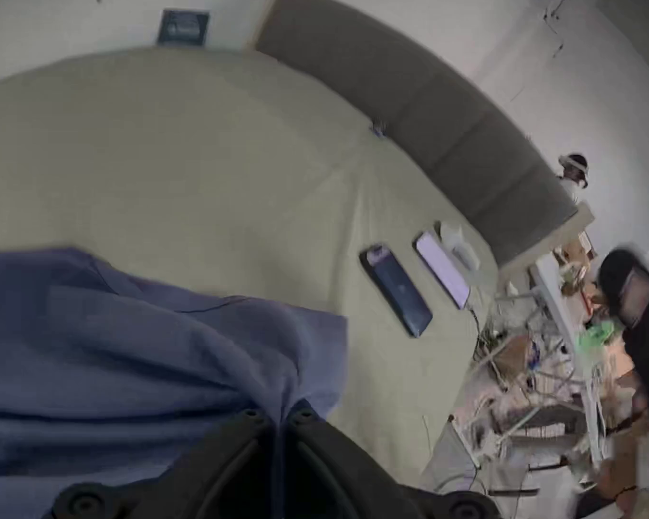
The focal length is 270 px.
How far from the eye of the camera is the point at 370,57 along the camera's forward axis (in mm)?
621

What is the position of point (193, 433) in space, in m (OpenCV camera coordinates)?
(-0.093, 0.128, 0.154)

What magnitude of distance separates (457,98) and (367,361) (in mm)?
640

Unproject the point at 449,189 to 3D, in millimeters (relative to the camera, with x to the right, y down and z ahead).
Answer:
(325, -183, 650)

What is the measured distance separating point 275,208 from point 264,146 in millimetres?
143

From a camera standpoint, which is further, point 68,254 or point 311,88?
point 311,88

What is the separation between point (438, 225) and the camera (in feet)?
1.908

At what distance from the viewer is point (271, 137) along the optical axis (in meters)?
0.447

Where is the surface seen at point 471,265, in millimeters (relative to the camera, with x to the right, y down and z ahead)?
(339, 7, 573)

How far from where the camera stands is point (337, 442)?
0.071m

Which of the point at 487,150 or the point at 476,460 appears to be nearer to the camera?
the point at 487,150

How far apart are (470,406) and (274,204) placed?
1343 mm

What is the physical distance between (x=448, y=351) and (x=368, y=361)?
187 millimetres

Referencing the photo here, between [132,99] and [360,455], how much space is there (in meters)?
0.568

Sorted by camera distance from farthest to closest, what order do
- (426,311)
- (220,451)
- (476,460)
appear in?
1. (476,460)
2. (426,311)
3. (220,451)

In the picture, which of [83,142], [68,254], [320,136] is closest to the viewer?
[68,254]

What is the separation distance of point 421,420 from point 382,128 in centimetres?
65.9

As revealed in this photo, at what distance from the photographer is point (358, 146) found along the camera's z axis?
567 mm

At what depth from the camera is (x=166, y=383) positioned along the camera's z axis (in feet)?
0.519

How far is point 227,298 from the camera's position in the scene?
0.812 feet

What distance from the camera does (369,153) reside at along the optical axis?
1.882ft

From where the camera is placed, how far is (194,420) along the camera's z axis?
160 millimetres

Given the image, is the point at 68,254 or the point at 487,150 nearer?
the point at 68,254
